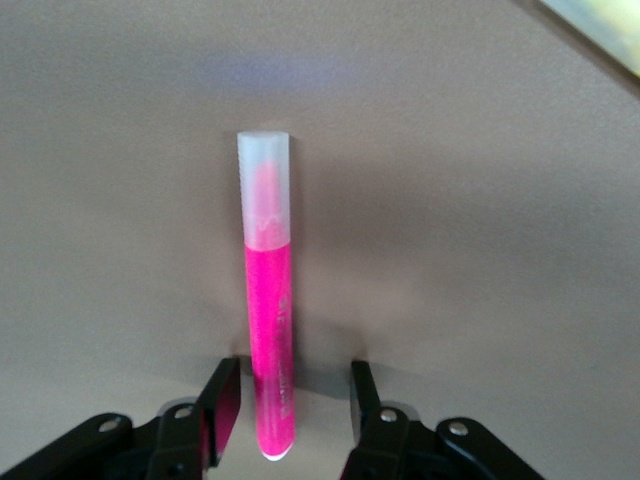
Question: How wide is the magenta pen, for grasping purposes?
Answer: 1.5 centimeters

